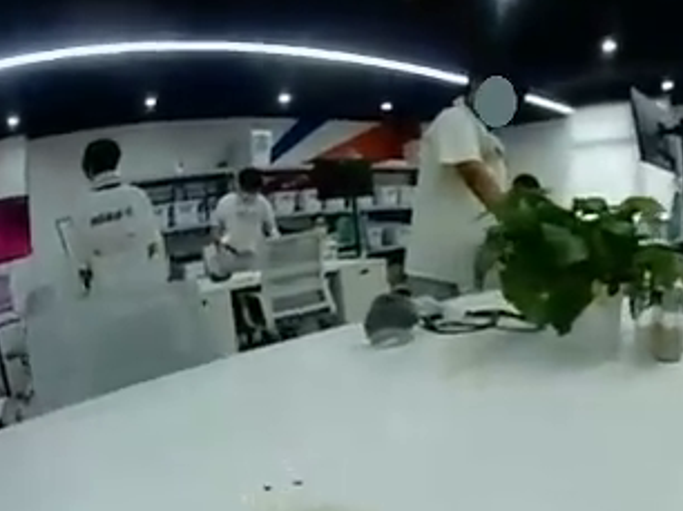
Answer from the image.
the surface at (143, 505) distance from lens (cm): 43.7
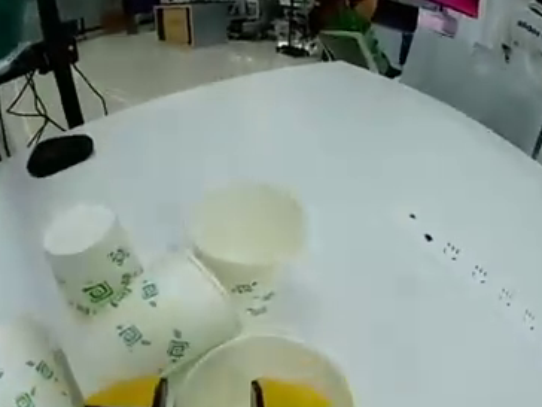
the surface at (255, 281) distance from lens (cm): 17.2
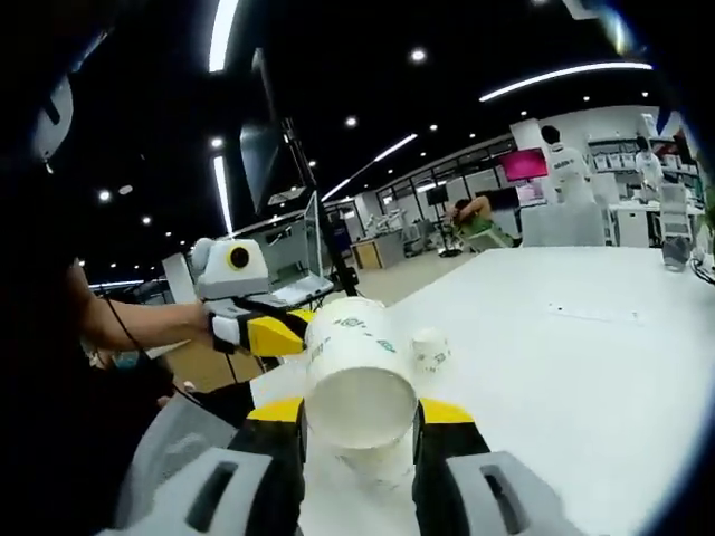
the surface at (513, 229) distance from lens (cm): 364.3
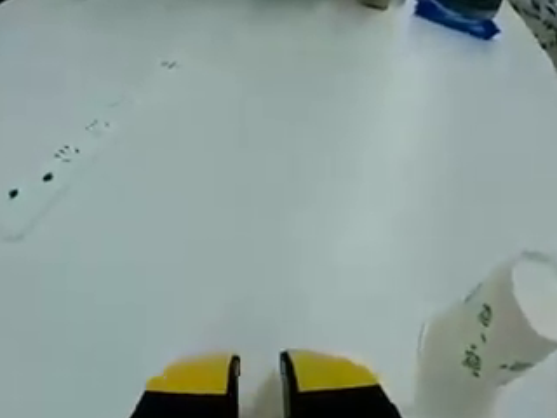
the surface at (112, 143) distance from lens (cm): 29.6
